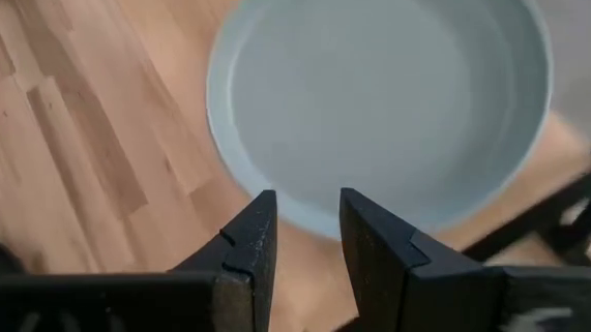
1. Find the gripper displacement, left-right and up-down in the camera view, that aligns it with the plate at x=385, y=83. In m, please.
Right by 0.06 m, up by 0.02 m.
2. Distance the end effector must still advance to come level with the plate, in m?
0.11 m.
